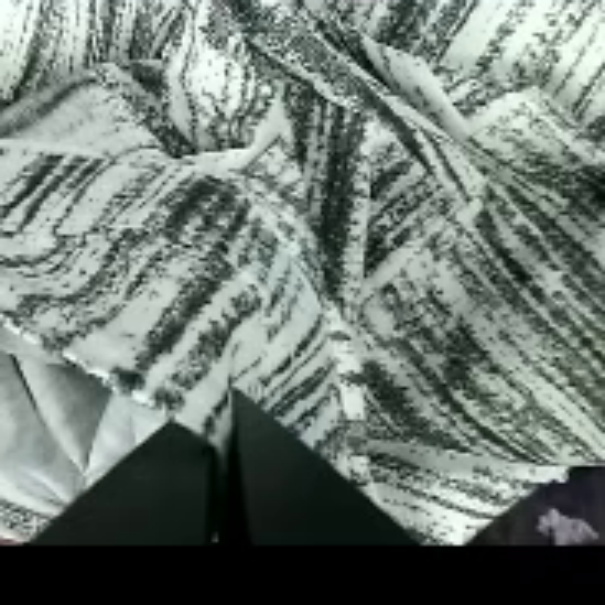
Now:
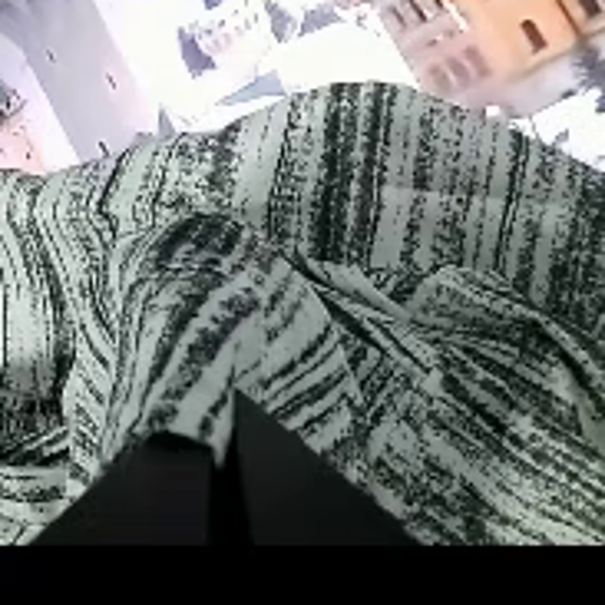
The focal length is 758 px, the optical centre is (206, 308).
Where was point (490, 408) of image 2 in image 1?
[517, 255]
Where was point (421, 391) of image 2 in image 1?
[455, 221]
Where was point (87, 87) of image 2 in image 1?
out of view
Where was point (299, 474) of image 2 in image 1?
on the gripper
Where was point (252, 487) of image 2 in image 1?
on the gripper
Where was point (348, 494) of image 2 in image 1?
on the gripper
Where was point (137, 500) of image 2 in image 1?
on the gripper
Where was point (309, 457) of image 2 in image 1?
on the gripper
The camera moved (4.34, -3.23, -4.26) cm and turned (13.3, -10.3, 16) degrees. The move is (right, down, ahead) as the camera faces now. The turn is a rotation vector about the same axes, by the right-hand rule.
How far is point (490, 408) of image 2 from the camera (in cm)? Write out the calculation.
In image 1: (517, 255)
Lens distortion: small
Corrected for the turn = (517, 255) rotated by (-13.3, 10.3, -16) degrees = (684, 321)
Shift in x = 684 - 490 = 194 px
Pixels from centre = 684 - 206 = 478 px
Depth = (focal length * move right - pixels from centre * move ahead) / shift = (758 * 4.34 - 478 * (-4.26)) / 194 = (3289.72 - (-2036.28)) / 194 = 5326 / 194 = 27.5 cm
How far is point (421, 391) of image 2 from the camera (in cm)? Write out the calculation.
In image 1: (455, 221)
Lens distortion: small
Corrected for the turn = (455, 221) rotated by (-13.3, 10.3, -16) degrees = (600, 306)
Shift in x = 600 - 421 = 179 px
Pixels from centre = 600 - 206 = 394 px
Depth = (focal length * move right - pixels from centre * move ahead) / shift = (758 * 4.34 - 394 * (-4.26)) / 179 = (3289.72 - (-1678.44)) / 179 = 4968.16 / 179 = 27.8 cm
